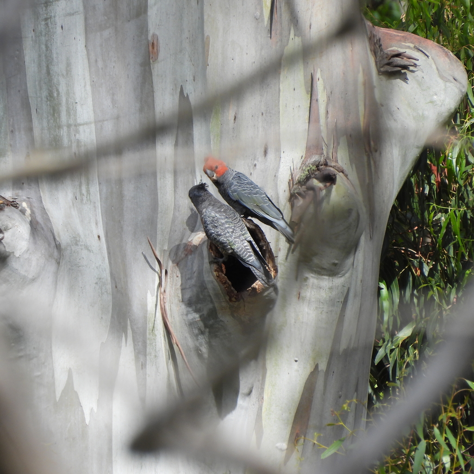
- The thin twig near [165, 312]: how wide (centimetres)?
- I'd say 1.5 centimetres.
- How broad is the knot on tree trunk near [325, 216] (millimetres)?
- Looks like 184 millimetres.
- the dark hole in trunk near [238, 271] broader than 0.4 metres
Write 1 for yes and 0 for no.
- 0
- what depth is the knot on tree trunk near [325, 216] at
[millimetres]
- 1570 millimetres.
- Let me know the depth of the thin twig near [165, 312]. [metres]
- I'd estimate 1.685 metres.
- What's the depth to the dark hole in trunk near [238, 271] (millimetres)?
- Estimated at 1791 millimetres.
